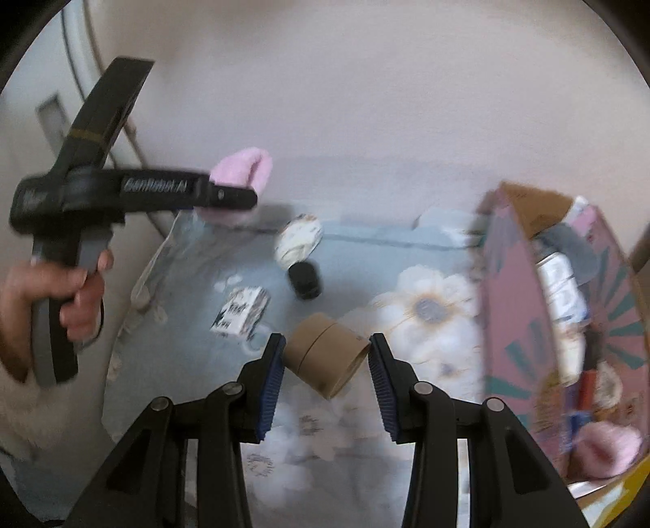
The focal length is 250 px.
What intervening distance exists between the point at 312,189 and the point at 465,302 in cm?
23.1

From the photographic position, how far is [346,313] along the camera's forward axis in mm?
265

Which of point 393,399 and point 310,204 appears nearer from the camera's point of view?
point 393,399

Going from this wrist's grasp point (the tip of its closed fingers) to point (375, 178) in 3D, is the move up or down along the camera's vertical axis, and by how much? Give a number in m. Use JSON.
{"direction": "up", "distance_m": 0.145}

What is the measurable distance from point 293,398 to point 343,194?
23.9 cm

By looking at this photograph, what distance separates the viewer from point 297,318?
26.9 cm

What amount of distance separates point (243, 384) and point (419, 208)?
0.284 meters

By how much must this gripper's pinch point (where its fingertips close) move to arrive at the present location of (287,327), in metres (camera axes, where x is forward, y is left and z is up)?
(0.135, 0.041, -0.024)

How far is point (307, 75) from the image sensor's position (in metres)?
0.200

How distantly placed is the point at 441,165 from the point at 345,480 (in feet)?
1.071

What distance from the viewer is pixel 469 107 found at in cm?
17.8

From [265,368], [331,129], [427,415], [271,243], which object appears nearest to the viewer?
[427,415]

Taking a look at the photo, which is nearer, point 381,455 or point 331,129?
point 381,455

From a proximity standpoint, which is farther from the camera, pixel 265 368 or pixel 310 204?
pixel 310 204

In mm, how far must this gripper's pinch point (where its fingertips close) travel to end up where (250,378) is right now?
55

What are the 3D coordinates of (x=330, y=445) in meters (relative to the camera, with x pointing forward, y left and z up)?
(0.181, -0.004, -0.152)

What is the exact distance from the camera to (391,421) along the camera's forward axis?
0.072m

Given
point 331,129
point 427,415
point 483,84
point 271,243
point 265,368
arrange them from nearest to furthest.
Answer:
point 427,415 < point 265,368 < point 483,84 < point 331,129 < point 271,243

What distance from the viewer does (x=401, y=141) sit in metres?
0.232

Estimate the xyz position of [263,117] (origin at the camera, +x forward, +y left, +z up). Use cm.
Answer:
(24.6, 7.2, 18.1)

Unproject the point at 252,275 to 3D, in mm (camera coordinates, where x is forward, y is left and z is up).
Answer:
(314, 94, -5)

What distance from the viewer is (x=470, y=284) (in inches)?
10.40

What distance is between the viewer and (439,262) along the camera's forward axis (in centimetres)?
28.8

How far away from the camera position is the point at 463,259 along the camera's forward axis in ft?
0.940

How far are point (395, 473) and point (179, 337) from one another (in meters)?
0.284

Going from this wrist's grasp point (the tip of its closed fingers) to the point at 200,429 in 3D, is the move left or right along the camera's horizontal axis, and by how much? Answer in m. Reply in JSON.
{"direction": "left", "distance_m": 0.037}

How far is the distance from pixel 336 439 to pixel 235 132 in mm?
361
